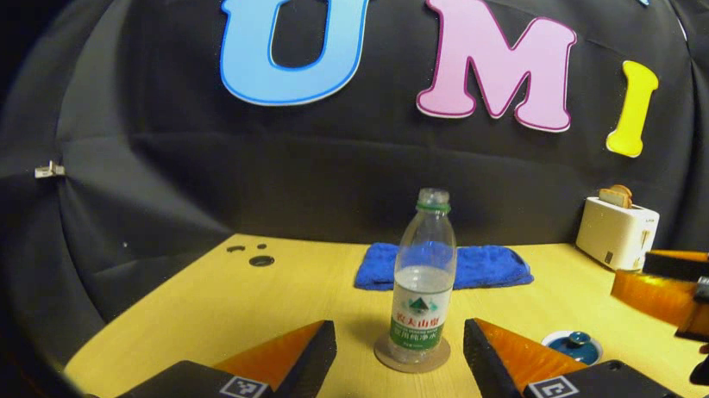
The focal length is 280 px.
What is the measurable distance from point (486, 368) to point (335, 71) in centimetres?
53.7

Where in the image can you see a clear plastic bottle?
(423, 275)

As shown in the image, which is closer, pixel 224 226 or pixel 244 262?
pixel 244 262

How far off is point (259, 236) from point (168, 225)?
0.300 m

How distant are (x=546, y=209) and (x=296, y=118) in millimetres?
616

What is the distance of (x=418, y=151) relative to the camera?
53.7 cm

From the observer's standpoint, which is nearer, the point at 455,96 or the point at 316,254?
the point at 455,96

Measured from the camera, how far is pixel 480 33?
42.0 centimetres

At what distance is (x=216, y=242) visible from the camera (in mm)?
675

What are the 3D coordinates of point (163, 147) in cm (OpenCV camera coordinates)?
(-50.4, -14.6, 58.7)

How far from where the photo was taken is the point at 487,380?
0.287 feet

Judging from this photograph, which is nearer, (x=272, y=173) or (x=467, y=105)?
(x=467, y=105)

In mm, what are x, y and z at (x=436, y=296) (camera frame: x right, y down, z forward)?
(75, 106, 241)

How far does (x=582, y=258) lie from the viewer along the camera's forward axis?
1.646ft

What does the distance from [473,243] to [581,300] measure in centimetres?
30.3

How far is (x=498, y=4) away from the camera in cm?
38.8

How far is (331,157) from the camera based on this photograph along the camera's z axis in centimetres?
56.3

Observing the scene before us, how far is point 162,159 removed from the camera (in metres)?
0.601
